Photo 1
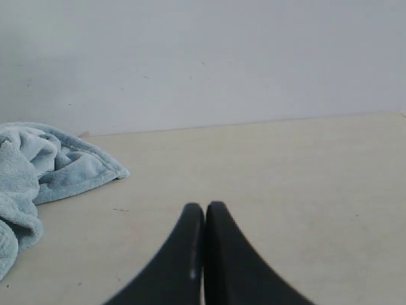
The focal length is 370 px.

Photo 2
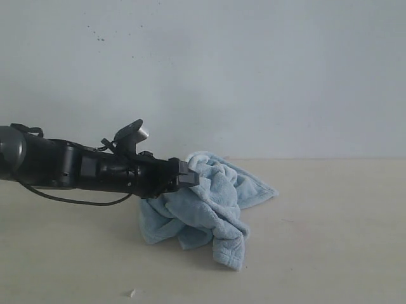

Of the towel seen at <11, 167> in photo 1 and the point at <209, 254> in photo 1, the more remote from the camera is the towel seen at <11, 167> in photo 1.
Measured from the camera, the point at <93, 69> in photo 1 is 64.9 cm away.
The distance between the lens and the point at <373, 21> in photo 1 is 60.5 cm.
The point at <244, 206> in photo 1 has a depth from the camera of 47.5 cm.
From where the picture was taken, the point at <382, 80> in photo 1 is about 66.0 cm away.
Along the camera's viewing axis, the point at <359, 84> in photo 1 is 66.4 cm out.
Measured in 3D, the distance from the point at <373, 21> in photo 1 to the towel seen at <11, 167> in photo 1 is 57.6 cm.
